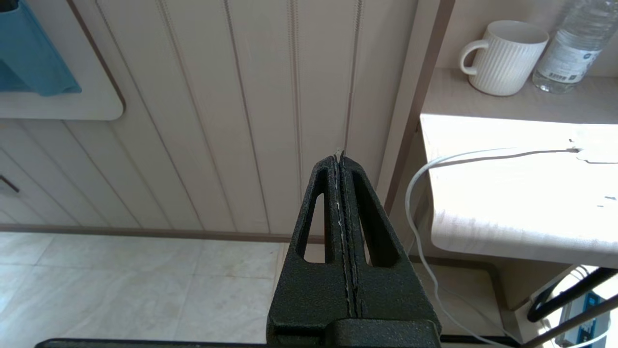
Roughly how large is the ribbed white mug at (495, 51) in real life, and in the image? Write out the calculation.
Actual size ≈ 10.3 cm
Edges: (476, 40), (531, 71)
Apparent size = sqrt((531 - 476)^2 + (71 - 40)^2) = 63 px
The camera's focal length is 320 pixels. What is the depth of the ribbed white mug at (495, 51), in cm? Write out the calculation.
Depth = focal length * actual size / apparent size = 320 * 10.3 / 63 = 52.3 cm
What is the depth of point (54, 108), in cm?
77.1
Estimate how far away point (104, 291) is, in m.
1.104
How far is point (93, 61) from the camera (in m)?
0.665
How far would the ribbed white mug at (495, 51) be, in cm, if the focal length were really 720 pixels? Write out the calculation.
Depth = focal length * actual size / apparent size = 720 * 10.3 / 63 = 117.7 cm
